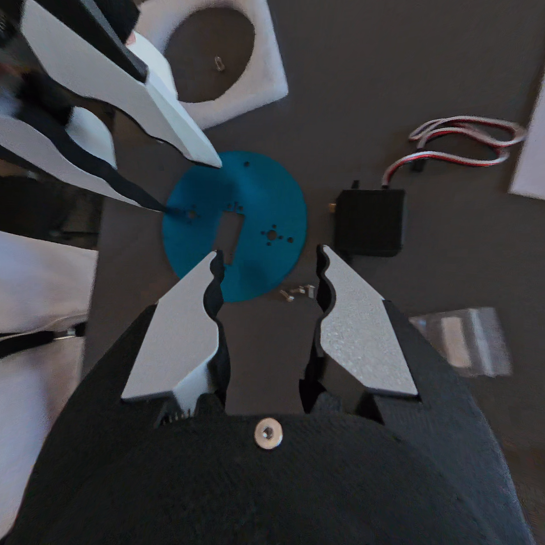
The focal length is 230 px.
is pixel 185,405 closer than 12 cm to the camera yes
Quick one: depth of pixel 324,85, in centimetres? 17.6
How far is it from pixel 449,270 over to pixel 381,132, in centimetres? 10.6
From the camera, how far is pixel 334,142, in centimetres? 17.2
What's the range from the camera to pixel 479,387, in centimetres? 14.5
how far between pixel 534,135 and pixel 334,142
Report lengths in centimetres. 12.2
